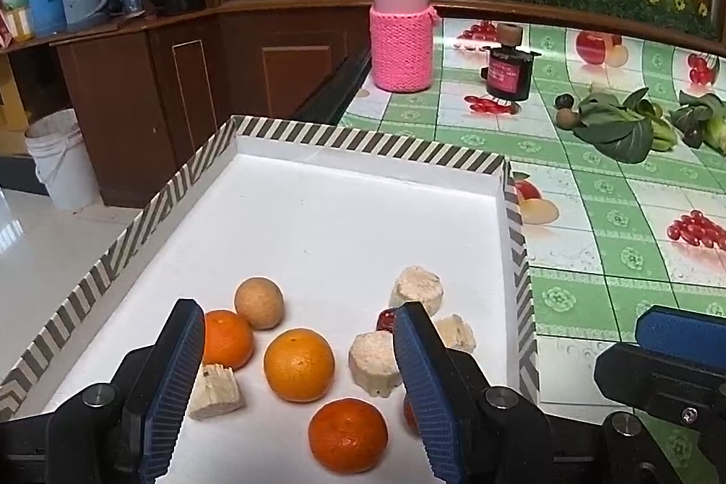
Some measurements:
With depth measured from the camera, does `depth(the tan round fruit at (260, 303)) < depth(the pink knit-covered bottle at (402, 24))` hold?
yes
Suppose the dark jar leans over sideways onto the tan round fruit at (260, 303). Which side of the dark jar should be propped, right or left, camera's view?
left
Suppose each object is pasted where the other one was. Is the tan round fruit at (260, 303) now to the right or left of the pink knit-covered bottle at (402, 24)?
right
Treating the image as a 2D array with row 0 at the bottom, is the tan round fruit at (260, 303) in a higher-numbered row than the dark jar?
no
To hide the dark jar, which half of the photo should you cover, the left or right?
right
If the gripper traveled in a straight line from the camera to each object, which trip would be shorter, the tan round fruit at (260, 303) or the dark jar?
the tan round fruit
